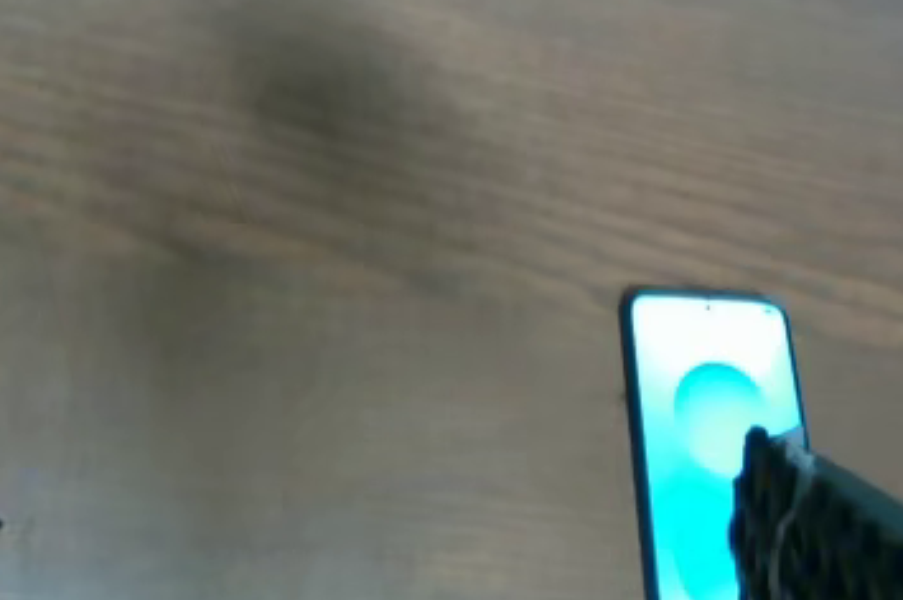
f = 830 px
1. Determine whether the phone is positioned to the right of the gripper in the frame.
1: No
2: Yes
2
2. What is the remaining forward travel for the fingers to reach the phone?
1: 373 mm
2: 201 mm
2
